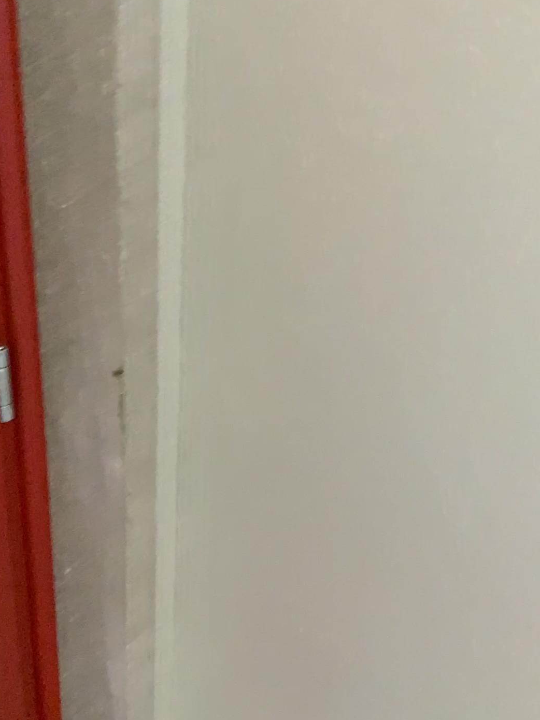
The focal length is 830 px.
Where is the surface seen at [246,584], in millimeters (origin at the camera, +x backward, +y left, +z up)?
(-1160, 33, -315)

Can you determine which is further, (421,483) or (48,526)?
(48,526)

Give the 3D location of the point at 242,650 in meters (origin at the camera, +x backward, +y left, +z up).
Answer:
(-1.22, 0.04, -0.43)

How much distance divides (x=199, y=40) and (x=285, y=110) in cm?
12

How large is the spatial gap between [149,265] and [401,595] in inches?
20.0

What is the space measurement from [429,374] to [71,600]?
0.56 metres

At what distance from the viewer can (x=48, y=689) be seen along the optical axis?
1.18m

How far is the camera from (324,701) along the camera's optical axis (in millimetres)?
1170

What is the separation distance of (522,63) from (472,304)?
9.1 inches

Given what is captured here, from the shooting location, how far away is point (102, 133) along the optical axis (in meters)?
0.80

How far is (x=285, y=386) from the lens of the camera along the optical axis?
1001 mm

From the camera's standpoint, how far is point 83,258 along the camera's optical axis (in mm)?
860

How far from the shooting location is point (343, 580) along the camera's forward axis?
107 centimetres

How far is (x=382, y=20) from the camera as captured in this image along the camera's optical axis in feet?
2.56

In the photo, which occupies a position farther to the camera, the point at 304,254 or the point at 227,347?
the point at 227,347

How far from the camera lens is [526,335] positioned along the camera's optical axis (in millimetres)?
827

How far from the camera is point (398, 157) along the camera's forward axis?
82cm

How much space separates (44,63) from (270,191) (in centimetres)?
27

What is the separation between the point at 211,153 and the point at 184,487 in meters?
0.46

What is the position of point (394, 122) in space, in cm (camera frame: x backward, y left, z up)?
(-81, -12, 23)
